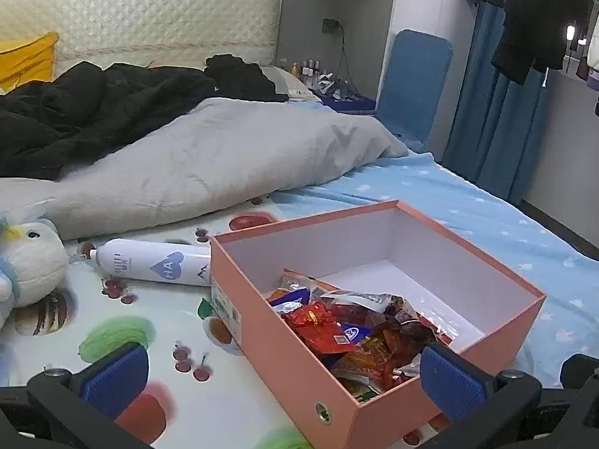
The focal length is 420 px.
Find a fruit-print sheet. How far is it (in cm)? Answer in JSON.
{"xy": [151, 329], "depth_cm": 54.2}
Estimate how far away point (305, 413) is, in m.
0.408
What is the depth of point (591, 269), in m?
0.781
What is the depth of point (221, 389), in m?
0.473
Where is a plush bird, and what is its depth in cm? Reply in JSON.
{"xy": [4, 284], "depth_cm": 45.2}
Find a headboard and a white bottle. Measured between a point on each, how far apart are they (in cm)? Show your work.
Headboard: pixel (100, 16), depth ~ 159.9 cm
White bottle: pixel (156, 264), depth ~ 60.0 cm
Offset in the image plane ~ 127.8 cm
Depth offset = 159.9 - 60.0 = 99.9 cm
Straight-line distance = sqrt(offset in the image plane**2 + depth offset**2) = sqrt(127.8**2 + 99.9**2) = 162.2 cm
